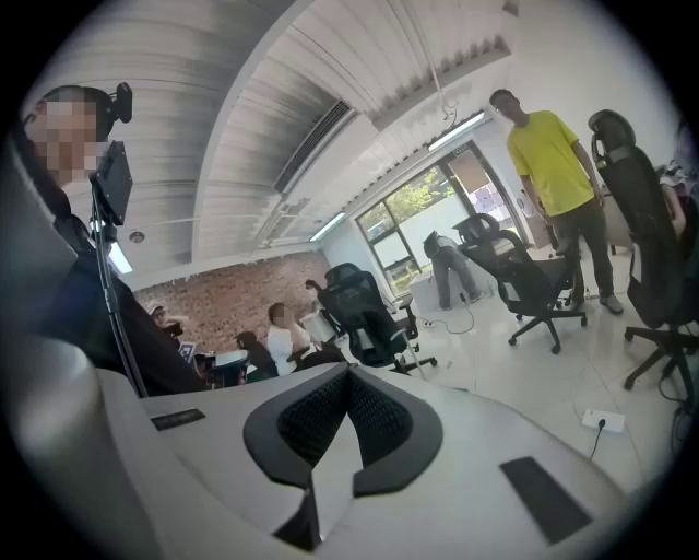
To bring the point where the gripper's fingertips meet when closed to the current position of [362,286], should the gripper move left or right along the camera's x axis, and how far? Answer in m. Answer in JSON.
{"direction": "right", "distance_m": 0.160}

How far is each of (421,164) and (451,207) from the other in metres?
1.56

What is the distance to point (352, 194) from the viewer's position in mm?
4857

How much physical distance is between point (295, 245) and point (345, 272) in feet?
16.01

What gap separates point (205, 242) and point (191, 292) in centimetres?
124.4

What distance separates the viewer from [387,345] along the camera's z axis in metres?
1.35

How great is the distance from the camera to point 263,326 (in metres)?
4.04

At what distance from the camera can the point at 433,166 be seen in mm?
4132

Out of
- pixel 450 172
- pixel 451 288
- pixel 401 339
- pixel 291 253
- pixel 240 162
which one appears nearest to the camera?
pixel 401 339

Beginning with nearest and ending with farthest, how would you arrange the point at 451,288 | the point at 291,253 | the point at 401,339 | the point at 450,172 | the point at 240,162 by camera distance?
the point at 401,339
the point at 240,162
the point at 451,288
the point at 450,172
the point at 291,253

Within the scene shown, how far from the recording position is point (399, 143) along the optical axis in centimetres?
329.7

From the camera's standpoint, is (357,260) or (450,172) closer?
(450,172)

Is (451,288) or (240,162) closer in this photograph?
(240,162)

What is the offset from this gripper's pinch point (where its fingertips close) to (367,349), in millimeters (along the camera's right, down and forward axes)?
(223, 611, 1316)

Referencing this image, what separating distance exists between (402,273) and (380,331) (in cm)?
448.6

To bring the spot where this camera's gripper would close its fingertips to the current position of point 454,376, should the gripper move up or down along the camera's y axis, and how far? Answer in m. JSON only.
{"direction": "down", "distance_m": 0.977}

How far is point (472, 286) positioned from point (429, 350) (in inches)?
59.21

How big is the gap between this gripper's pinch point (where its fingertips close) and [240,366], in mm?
418

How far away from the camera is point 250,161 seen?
2108 mm

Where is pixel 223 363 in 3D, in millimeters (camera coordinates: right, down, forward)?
(-309, 224, 339)

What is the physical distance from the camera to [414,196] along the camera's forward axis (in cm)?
472.2

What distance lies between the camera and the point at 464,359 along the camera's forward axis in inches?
59.10

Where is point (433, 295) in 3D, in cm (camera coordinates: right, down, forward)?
(196.0, 42.2, 335.0)

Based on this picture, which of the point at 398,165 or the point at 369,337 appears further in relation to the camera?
the point at 398,165

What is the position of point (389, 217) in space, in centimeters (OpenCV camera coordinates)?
(154.9, -202.6, 532.0)

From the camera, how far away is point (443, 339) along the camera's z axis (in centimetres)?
211.8

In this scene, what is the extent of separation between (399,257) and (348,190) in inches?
106.46
